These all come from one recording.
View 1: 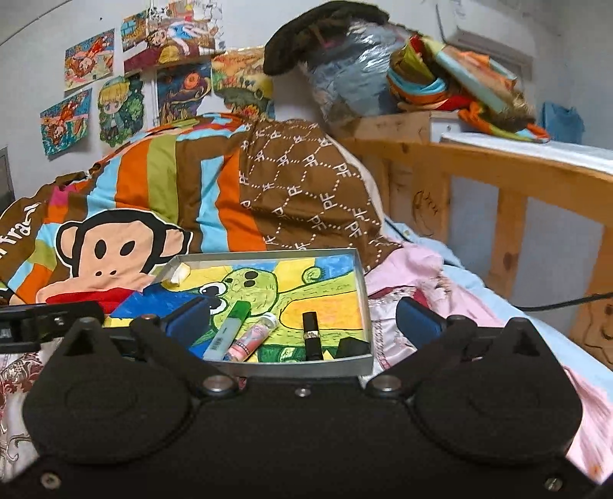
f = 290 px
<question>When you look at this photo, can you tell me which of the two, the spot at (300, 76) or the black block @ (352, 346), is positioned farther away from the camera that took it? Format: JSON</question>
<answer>{"result": "spot at (300, 76)"}</answer>
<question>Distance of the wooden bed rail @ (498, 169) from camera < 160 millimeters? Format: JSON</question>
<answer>{"result": false}</answer>
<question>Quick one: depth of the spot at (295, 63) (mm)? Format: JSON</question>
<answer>{"result_mm": 992}</answer>
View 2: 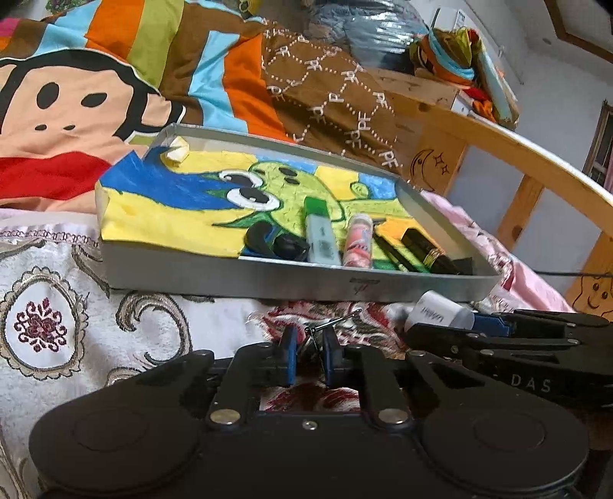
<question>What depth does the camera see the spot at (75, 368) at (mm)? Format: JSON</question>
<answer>{"result_mm": 99}</answer>
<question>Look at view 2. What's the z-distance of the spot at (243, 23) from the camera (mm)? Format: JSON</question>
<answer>{"result_mm": 414}</answer>
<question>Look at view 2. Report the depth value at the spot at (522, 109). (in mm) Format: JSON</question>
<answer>{"result_mm": 1896}</answer>
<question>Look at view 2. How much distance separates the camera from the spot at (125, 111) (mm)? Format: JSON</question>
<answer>{"result_mm": 267}</answer>
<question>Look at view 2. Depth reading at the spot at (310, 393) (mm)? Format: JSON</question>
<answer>{"result_mm": 142}</answer>
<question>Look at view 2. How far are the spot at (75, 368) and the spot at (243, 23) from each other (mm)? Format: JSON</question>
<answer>{"result_mm": 620}</answer>
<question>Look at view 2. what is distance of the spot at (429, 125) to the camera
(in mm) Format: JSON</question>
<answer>{"result_mm": 572}</answer>
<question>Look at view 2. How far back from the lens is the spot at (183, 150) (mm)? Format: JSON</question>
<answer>{"result_mm": 310}</answer>
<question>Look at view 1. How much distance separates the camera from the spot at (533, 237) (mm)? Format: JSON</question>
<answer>{"result_mm": 317}</answer>
